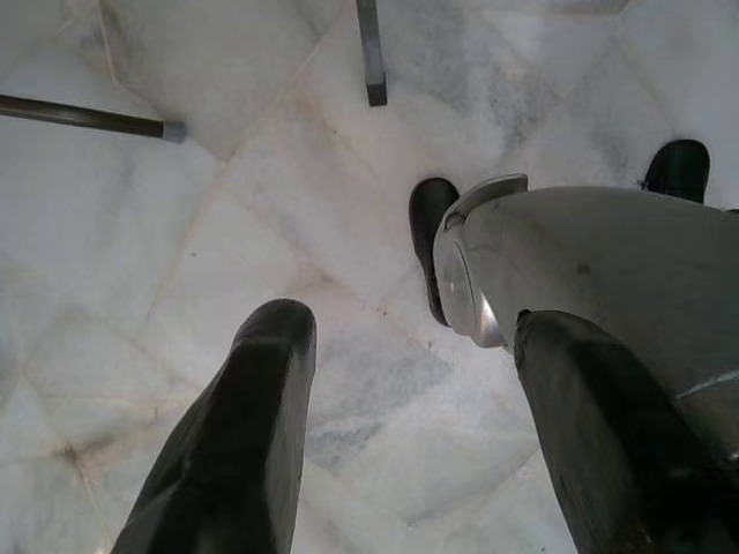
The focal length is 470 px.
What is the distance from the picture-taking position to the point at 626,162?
592 millimetres

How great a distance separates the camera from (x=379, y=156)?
1.960 feet

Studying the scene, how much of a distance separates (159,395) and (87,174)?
0.32m

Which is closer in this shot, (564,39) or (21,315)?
(564,39)

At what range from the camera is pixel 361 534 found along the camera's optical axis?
2.373ft

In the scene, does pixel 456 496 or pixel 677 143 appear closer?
pixel 677 143

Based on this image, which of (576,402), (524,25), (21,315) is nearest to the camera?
(576,402)

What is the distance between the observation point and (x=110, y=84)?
0.59 m

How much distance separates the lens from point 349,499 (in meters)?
0.71

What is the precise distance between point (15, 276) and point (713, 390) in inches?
31.64

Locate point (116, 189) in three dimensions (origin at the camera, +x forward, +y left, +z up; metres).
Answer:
(0.620, 0.343, 0.116)

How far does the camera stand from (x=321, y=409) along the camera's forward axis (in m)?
0.68

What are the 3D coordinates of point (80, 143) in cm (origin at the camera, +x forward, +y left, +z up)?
(60.8, 38.4, 17.5)

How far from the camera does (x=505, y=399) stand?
663 mm

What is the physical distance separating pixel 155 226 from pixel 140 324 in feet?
0.47

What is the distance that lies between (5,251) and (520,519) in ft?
2.75

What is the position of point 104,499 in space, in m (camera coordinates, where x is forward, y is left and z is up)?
(0.731, 0.423, -0.347)

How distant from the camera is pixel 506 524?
2.332 ft

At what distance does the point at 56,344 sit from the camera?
26.56 inches

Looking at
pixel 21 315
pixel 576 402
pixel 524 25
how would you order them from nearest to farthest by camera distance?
1. pixel 576 402
2. pixel 524 25
3. pixel 21 315

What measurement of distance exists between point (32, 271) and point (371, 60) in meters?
0.54

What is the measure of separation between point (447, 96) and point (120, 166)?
0.43m

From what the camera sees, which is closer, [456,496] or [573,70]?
[573,70]
